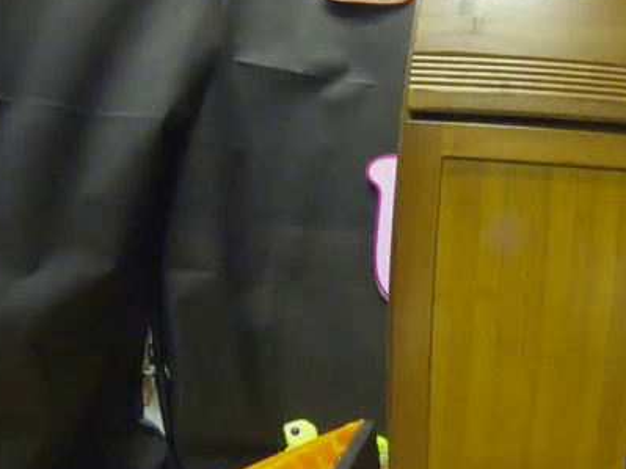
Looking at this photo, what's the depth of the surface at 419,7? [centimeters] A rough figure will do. 39 centimeters
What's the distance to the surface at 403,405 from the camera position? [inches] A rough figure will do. 16 inches
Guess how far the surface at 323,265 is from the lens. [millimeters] 764 millimeters
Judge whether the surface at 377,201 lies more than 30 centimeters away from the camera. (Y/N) Y
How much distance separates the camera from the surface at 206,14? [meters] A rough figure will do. 0.68 meters
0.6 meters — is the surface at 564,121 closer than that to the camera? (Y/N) Y
